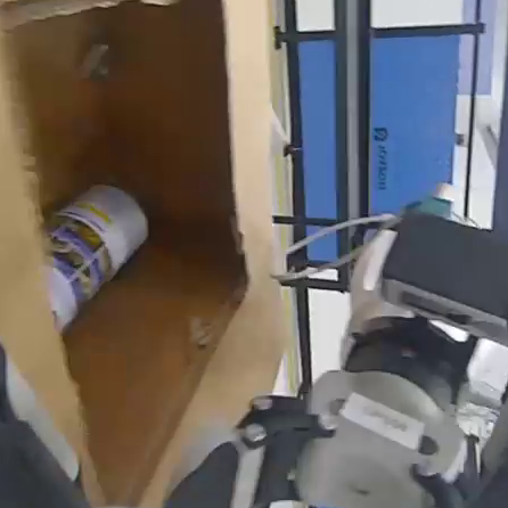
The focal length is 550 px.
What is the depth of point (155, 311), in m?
0.389
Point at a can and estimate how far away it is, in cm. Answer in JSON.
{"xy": [95, 247], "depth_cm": 37.5}
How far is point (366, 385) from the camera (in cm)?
25.9
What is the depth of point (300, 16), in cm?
327.5
